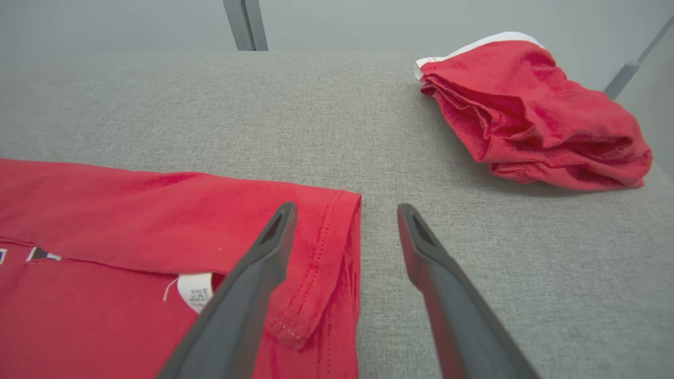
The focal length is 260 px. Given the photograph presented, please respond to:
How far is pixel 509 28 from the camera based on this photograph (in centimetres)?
58.8

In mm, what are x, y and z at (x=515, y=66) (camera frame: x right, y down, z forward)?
(160, -107, 225)

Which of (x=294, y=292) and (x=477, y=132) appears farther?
(x=477, y=132)

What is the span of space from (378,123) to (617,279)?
203 millimetres

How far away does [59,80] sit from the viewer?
31.4 cm

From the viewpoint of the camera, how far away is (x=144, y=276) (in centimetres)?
15.6

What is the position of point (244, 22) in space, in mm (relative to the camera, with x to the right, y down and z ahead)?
(-213, -383, 598)

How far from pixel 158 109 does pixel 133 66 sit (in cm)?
14.0

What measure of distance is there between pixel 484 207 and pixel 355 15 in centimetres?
56.6

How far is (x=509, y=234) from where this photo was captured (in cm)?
17.4

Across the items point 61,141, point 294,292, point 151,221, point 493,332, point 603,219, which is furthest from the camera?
point 61,141

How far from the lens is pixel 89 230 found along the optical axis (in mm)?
163

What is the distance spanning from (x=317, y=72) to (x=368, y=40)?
1.292 feet

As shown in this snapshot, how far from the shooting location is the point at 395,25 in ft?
1.948

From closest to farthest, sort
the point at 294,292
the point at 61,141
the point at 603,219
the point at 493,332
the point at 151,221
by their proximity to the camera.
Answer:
the point at 493,332 → the point at 294,292 → the point at 151,221 → the point at 603,219 → the point at 61,141

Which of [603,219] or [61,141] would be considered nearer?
[603,219]

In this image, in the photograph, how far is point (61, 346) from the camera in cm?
13.2

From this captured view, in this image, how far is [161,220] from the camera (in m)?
0.159

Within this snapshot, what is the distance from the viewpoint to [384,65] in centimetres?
32.2

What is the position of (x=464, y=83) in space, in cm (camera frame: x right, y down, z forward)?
(10.0, -8.0, 20.0)

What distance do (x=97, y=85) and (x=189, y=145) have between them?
0.196 metres

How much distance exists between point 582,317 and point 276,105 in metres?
0.281

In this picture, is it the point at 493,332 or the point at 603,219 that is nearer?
the point at 493,332
